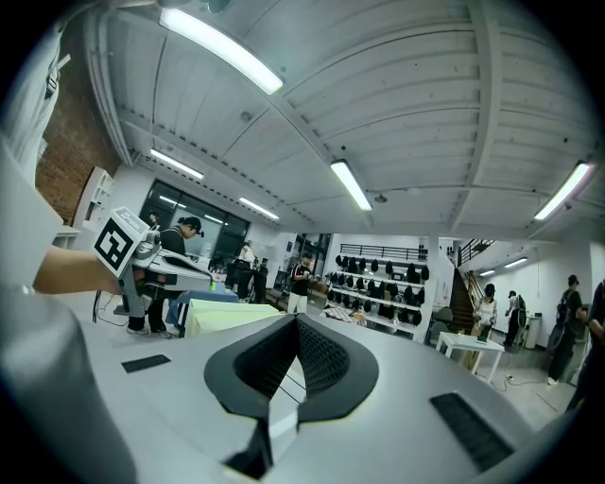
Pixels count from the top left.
### Is the distance from the camera to pixel (432, 258) greater than the distance to pixel (313, 223)? Write 1 for yes and 0 for no.
0

### If you stretched a string from pixel (375, 215) straight to pixel (313, 223), how long would it be? Reply in plain English.
The distance is about 2.19 metres.

### Pixel (400, 299) is how far from the camera? Reply in plain English.
About 2.29 metres.

### If you stretched a string from pixel (217, 168) straight to pixel (204, 129), how long would it be? Reply in plain English.
It comes to 0.88 metres.

### depth check: pixel (204, 129) vs pixel (349, 290), which is farther
Reply in plain English.
Pixel (349, 290) is more distant.

